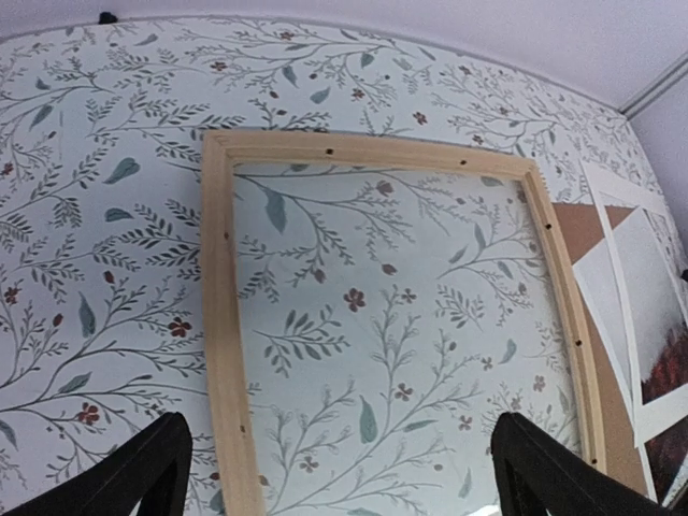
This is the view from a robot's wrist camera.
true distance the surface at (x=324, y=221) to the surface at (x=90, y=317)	19 cm
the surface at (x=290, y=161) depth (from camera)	30 cm
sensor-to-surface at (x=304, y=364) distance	24 cm
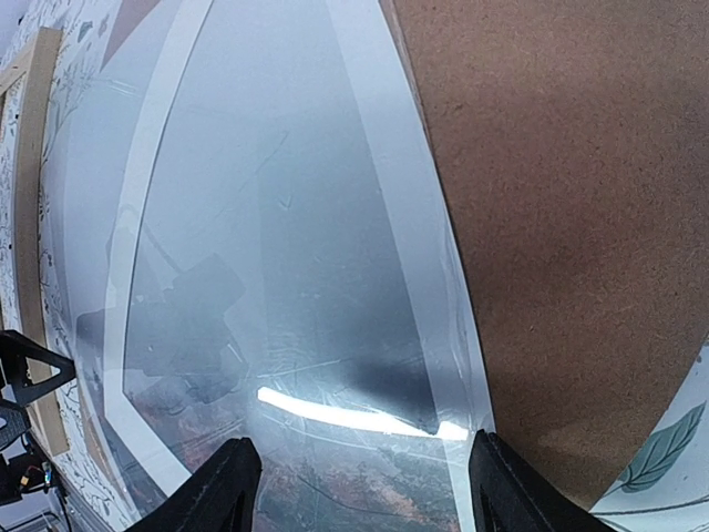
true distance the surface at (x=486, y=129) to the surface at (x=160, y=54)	15 cm
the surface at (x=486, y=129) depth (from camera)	9 cm
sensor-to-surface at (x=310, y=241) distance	11 cm
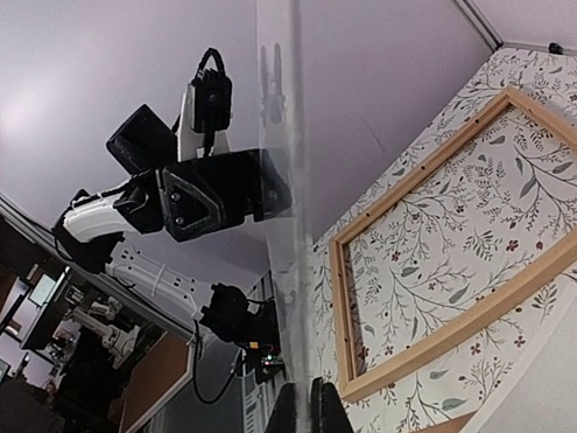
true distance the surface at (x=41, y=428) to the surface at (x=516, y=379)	298 cm
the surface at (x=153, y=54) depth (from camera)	71 cm
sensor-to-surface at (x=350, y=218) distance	80 cm
